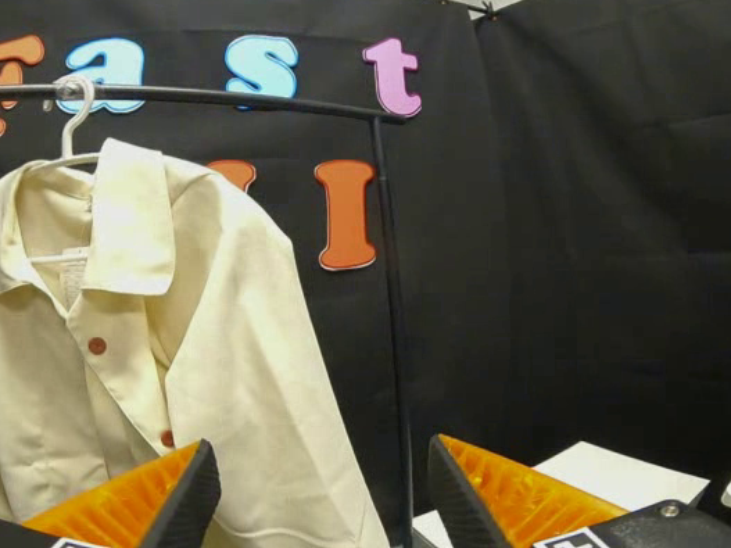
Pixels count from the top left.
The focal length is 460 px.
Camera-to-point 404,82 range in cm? 123.3
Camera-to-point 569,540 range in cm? 7.4
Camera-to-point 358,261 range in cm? 117.5
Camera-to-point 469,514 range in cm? 10.4
